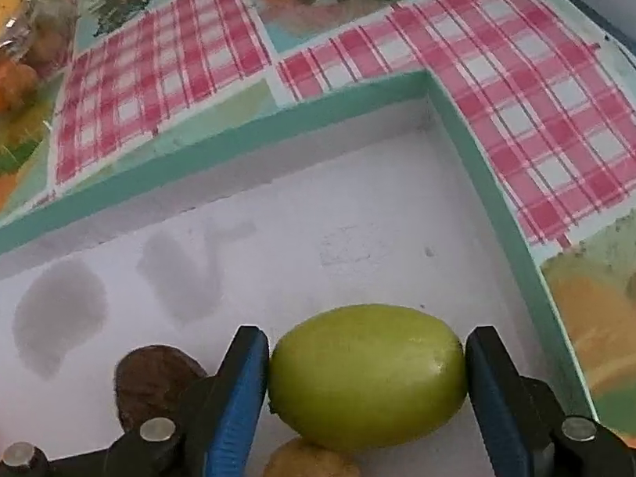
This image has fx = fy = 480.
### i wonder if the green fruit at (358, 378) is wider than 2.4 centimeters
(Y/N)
Y

